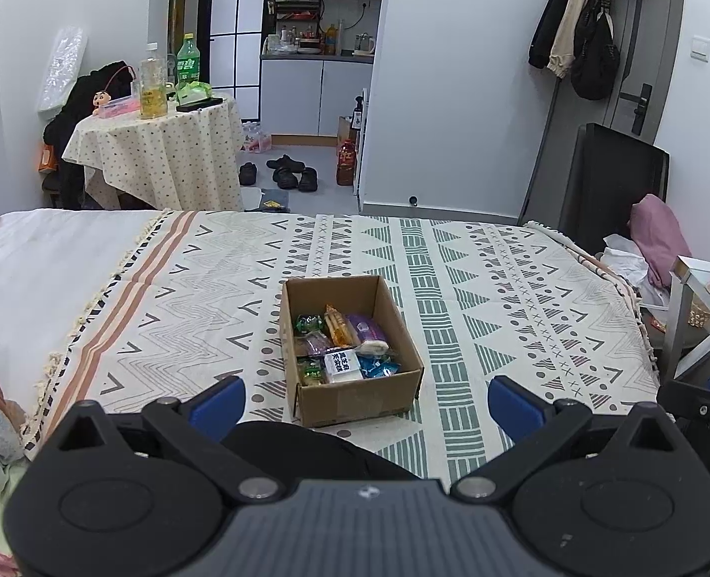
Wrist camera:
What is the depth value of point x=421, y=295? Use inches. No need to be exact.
28 in
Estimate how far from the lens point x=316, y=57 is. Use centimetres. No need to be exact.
239 cm
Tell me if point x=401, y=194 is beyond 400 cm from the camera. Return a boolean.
false
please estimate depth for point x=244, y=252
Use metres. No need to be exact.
0.78 m
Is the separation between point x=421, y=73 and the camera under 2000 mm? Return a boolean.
true
